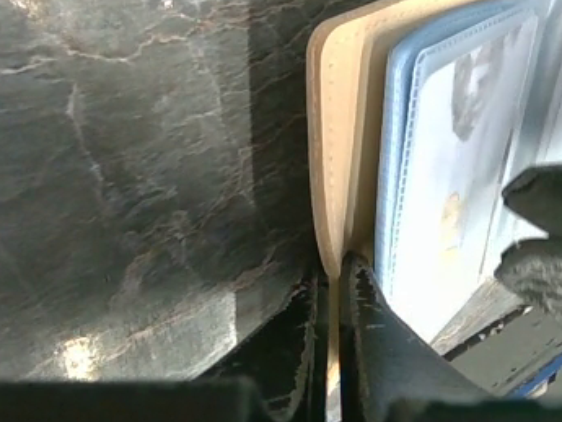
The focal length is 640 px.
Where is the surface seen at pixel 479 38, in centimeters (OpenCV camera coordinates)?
(4.2, -3.6, 12.9)

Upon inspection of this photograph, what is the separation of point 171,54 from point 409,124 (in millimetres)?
47

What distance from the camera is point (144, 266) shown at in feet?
0.40

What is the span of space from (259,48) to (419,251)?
65 millimetres

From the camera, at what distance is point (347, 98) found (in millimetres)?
117

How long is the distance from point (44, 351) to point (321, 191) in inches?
2.25

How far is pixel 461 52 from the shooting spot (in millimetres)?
125

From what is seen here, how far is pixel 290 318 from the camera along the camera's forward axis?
0.10m

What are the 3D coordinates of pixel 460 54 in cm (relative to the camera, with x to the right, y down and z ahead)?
(3.6, -3.2, 12.5)

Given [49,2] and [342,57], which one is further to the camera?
[342,57]

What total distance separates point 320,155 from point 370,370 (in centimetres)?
4.8

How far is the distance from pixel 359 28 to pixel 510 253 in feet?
0.21

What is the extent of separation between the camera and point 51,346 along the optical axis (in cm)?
11.7

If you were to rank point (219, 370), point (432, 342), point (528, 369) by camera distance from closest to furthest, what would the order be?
1. point (219, 370)
2. point (432, 342)
3. point (528, 369)

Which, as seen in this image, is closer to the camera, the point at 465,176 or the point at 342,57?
the point at 342,57

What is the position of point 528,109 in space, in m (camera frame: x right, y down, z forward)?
(0.066, -0.027, 0.164)

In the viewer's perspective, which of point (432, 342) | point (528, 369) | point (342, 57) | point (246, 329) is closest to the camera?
point (342, 57)

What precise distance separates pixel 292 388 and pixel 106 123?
5.1 centimetres

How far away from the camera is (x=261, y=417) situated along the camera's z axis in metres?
0.04

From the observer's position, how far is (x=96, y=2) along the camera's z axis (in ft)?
0.30

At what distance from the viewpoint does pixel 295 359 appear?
3.46 inches

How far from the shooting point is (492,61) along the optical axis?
13.7 centimetres

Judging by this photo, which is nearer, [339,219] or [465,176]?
[339,219]
